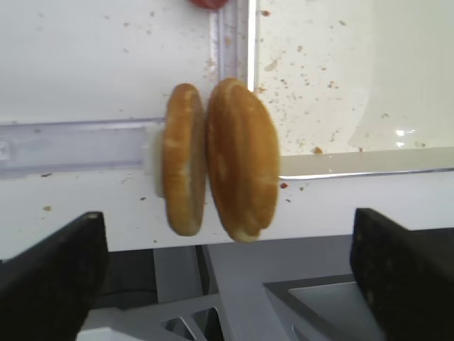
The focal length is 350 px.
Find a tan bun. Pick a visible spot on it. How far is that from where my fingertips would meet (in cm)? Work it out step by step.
Where the fingertips would meet: pixel (230, 234), depth ≈ 12.1 cm
Tan bun: pixel (242, 138), depth ≈ 16.5 cm
Forward = object depth - fingertip depth = 16.5 - 12.1 = 4.4 cm
Right of the fingertips ≈ 0.6 cm
Down from the fingertips ≈ -3.5 cm
Total distance = √(forward² + right² + down²) = √(4.4² + 0.6² + (-3.5)²) = 5.7 cm
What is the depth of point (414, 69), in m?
0.249
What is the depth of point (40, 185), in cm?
24.6
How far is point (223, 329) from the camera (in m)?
0.437
